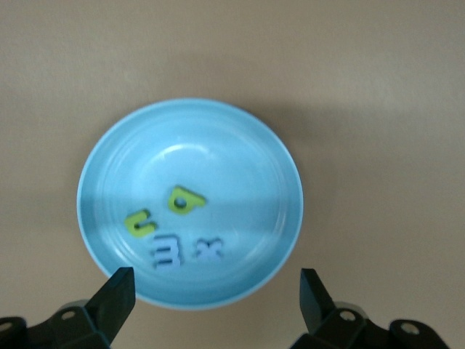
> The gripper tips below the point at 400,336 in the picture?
no
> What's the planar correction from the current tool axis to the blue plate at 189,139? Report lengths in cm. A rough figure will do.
left 3 cm; up 9 cm
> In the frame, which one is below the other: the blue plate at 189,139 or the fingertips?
the fingertips
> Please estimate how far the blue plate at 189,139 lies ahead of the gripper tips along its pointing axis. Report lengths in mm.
97 mm
